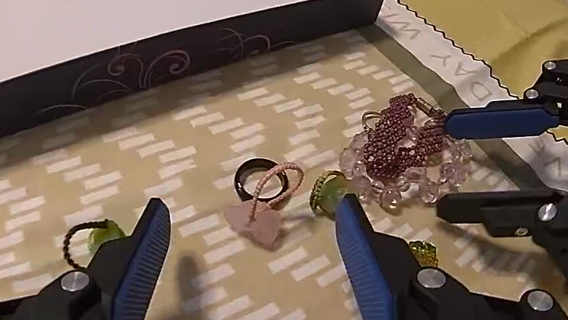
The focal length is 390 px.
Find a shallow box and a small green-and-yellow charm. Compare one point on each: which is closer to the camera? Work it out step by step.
Shallow box: pixel (0, 53), depth ≈ 19.3 cm
Small green-and-yellow charm: pixel (333, 184), depth ≈ 15.4 cm
Depths: 15.4 < 19.3
Answer: small green-and-yellow charm
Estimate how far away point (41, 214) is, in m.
0.135
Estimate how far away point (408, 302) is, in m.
0.072
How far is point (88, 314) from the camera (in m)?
0.068
